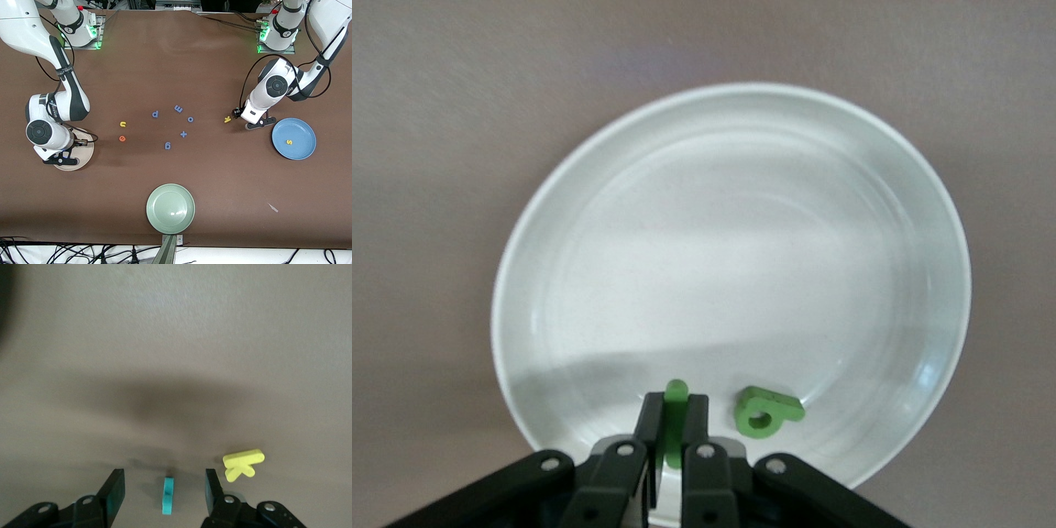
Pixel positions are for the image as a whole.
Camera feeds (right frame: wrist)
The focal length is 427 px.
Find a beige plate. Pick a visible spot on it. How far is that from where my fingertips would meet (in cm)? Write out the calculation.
Where the fingertips would meet: at (678, 420), depth ≈ 16.4 cm
Beige plate: at (627, 197), depth ≈ 17.0 cm
Ahead = object depth − fingertip depth = 17.0 − 16.4 = 0.6 cm
Right of the fingertips ≈ -2.1 cm
Down from the fingertips ≈ -8.7 cm
Total distance = √(ahead² + right² + down²) = √(0.6² + (-2.1)² + (-8.7)²) = 9.0 cm
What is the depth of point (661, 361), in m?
0.195
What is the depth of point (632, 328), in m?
0.189
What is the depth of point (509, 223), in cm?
17.4
